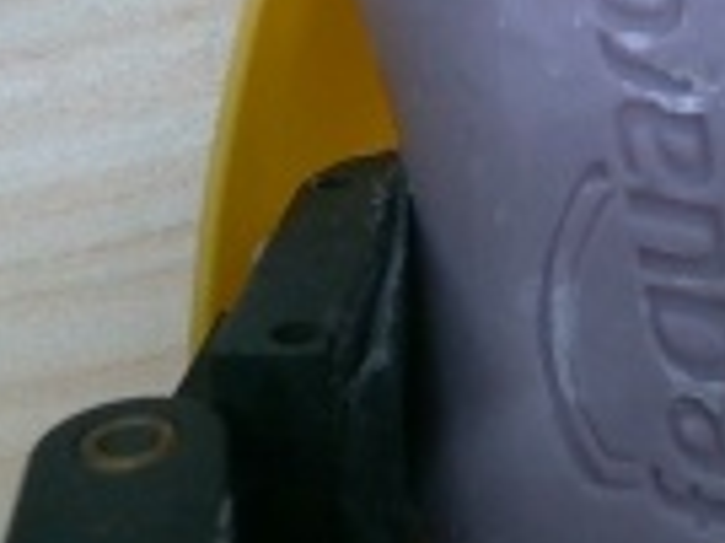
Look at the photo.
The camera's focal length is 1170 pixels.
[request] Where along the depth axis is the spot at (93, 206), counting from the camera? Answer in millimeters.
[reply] Depth: 147 mm.
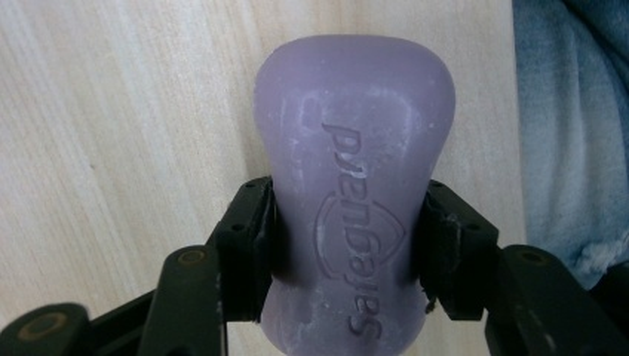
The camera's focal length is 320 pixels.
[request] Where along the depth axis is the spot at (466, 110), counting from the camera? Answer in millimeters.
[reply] Depth: 104 mm.
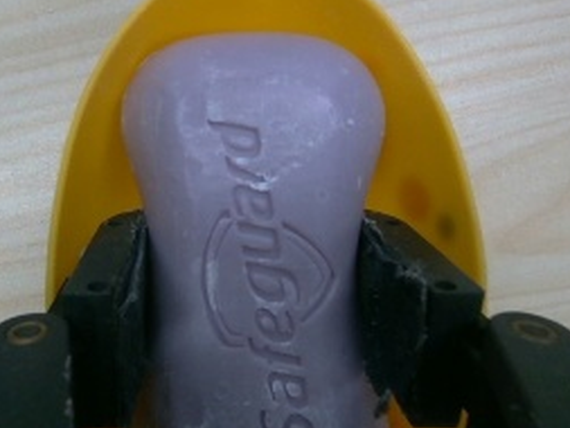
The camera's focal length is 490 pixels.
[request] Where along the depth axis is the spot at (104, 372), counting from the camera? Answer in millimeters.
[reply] Depth: 68 mm.
